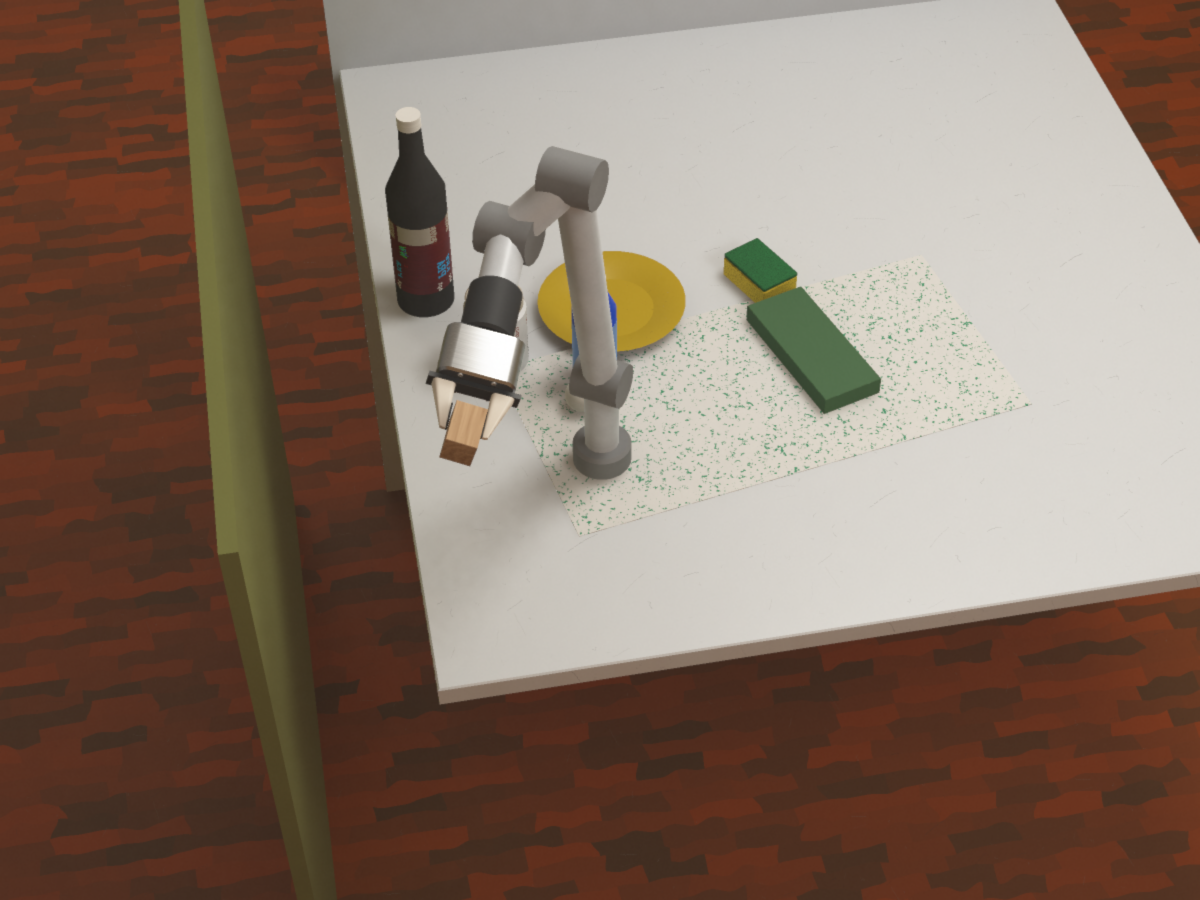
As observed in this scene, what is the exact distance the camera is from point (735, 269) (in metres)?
2.626

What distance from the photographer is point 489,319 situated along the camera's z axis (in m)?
1.979

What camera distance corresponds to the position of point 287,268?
4.094 meters

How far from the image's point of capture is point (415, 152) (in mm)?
2443

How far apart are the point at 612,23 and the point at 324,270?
1255 mm

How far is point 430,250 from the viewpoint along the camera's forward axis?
2532 mm

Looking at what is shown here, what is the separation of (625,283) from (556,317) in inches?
4.60

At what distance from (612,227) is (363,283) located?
69.6cm

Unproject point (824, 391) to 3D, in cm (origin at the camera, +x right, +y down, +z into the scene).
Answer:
(27.9, -7.3, 247.4)

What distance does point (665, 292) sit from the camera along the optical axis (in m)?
2.623

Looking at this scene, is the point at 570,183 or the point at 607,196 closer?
the point at 570,183

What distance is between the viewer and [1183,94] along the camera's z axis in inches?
175.88

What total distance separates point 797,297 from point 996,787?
104.7 cm

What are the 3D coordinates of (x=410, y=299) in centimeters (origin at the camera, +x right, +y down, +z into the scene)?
(-24.6, -19.6, 259.4)

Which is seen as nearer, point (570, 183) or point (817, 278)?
point (570, 183)

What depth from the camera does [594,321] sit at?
86.71 inches

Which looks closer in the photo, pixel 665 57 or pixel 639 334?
pixel 639 334
